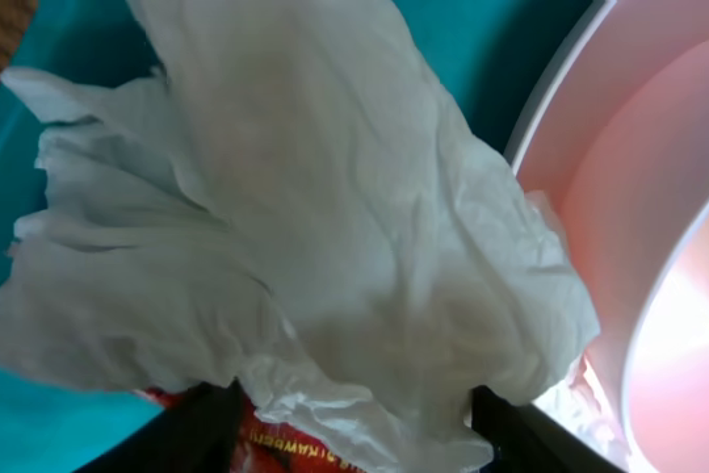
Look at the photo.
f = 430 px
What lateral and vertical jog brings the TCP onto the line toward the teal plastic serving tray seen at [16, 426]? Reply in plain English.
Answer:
10.1 centimetres left and 3.4 centimetres down should do it.
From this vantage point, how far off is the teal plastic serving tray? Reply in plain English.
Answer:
12.6 centimetres, roughly.
